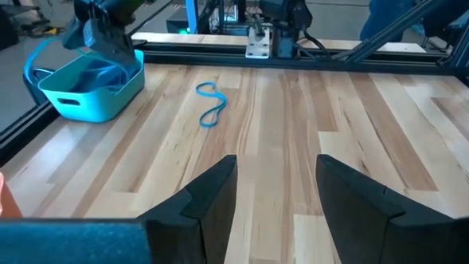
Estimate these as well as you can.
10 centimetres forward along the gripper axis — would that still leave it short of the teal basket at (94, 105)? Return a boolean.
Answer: True
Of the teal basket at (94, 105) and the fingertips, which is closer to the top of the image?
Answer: The teal basket at (94, 105)
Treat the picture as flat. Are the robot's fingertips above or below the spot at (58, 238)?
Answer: Above
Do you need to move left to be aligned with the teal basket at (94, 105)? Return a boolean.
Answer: True
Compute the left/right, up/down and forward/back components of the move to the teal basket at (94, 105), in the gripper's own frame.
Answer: Left: 24.3 centimetres, down: 4.7 centimetres, forward: 25.5 centimetres
